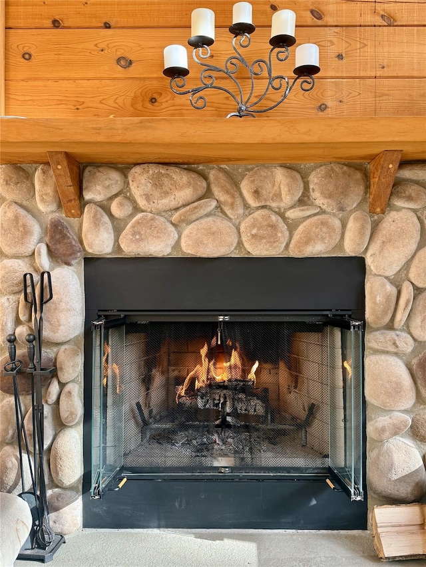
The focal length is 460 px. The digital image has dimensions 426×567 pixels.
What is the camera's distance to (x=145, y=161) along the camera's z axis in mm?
1800

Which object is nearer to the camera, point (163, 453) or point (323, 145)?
point (323, 145)

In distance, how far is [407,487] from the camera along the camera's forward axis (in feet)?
5.84

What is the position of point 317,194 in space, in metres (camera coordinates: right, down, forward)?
(0.41, -0.35, 1.80)

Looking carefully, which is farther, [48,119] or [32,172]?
[32,172]

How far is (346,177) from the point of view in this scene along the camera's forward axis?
179cm

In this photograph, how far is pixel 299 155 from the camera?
1.72 m

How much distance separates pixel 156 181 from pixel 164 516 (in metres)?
1.34

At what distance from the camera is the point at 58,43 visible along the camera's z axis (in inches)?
74.2

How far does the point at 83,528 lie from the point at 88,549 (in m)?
0.14

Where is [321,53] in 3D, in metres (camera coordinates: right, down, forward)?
(0.43, -0.93, 1.86)

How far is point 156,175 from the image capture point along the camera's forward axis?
5.89 ft

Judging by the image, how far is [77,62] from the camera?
188cm

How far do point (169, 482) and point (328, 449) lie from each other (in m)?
0.67

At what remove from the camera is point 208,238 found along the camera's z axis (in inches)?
71.7

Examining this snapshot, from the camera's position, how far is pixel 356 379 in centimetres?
180

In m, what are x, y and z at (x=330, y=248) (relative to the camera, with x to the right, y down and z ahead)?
(0.46, -0.14, 1.83)

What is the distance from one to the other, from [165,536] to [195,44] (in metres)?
1.79

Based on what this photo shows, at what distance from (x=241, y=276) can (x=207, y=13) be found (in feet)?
3.03

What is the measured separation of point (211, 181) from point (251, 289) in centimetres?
46

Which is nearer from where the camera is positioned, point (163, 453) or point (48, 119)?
point (48, 119)
